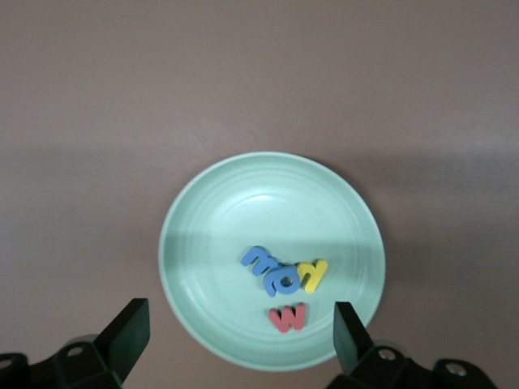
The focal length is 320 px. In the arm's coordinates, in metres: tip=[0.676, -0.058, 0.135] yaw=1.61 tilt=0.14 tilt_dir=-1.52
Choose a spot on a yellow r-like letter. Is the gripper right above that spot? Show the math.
Yellow r-like letter: pixel (312, 275)
Where the gripper would land: (271, 250)
Offset right in the picture ≈ 0.038 m
Offset up in the picture ≈ -0.021 m
Picture right, in the arm's axes = (cos(yaw), sin(yaw)) = (cos(1.61), sin(1.61)) = (-0.039, 0.999)
Picture up, in the arm's axes = (-sin(yaw), cos(yaw)) = (-0.999, -0.039)
Move = offset right · picture right + offset up · picture up = 0.038 · (-0.039, 0.999) + (-0.021) · (-0.999, -0.039) = (0.019, 0.039) m
New position = tip + move = (0.676, -0.058) + (0.019, 0.039) = (0.695, -0.019) m
Distance to move = √(0.019² + 0.039²) = 0.043 m
Lined up (within 0.02 m)? 0.043 ≥ 0.02, so no
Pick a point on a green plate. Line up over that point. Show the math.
Green plate: pixel (203, 211)
Where the gripper would land: (271, 250)
Offset right in the picture ≈ -0.064 m
Offset up in the picture ≈ 0.038 m
Picture right, in the arm's axes = (cos(yaw), sin(yaw)) = (cos(1.61), sin(1.61)) = (-0.039, 0.999)
Picture up, in the arm's axes = (-sin(yaw), cos(yaw)) = (-0.999, -0.039)
Move = offset right · picture right + offset up · picture up = -0.064 · (-0.039, 0.999) + 0.038 · (-0.999, -0.039) = (-0.035, -0.065) m
New position = tip + move = (0.676, -0.058) + (-0.035, -0.065) = (0.641, -0.123) m
Distance to move = √((-0.035)² + (-0.065)²) = 0.074 m
Lined up before moving (within 0.02 m)? 0.074 ≥ 0.02, so no
